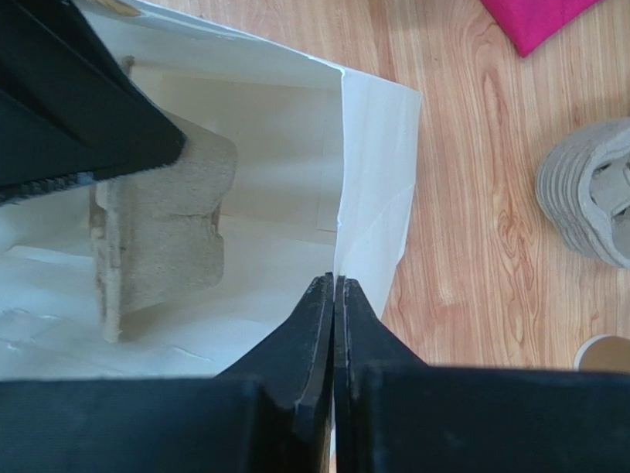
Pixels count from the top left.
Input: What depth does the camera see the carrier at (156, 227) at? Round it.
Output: 18 cm
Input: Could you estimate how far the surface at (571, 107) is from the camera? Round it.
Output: 45 cm
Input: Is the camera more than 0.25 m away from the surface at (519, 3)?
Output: Yes
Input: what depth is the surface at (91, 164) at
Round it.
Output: 14 cm
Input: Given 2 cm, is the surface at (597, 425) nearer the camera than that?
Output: No
